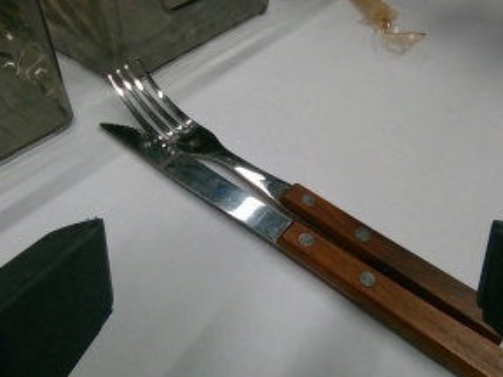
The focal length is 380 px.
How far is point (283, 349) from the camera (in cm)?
13.2
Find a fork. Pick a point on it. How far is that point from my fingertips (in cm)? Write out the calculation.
Where the fingertips would meet: at (292, 232), depth ≈ 11.4 cm
Fork: at (158, 114), depth ≈ 19.6 cm
Forward = object depth - fingertip depth = 19.6 - 11.4 = 8.2 cm
Right of the fingertips ≈ -6.3 cm
Down from the fingertips ≈ -5.6 cm
Straight-line distance = √(forward² + right² + down²) = √(8.2² + (-6.3)² + (-5.6)²) = 11.8 cm
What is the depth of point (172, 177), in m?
0.171
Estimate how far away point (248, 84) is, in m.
0.228
